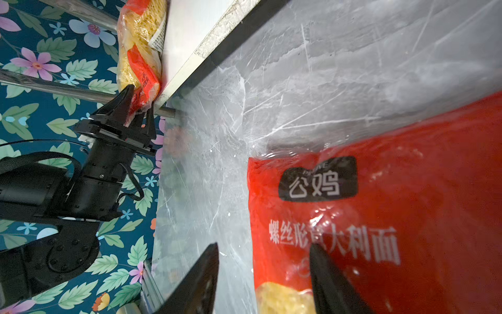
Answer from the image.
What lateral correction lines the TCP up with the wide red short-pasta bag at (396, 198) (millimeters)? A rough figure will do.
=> Around 59 mm right.
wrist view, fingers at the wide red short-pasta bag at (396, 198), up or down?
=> It has to go up to point at the wide red short-pasta bag at (396, 198).
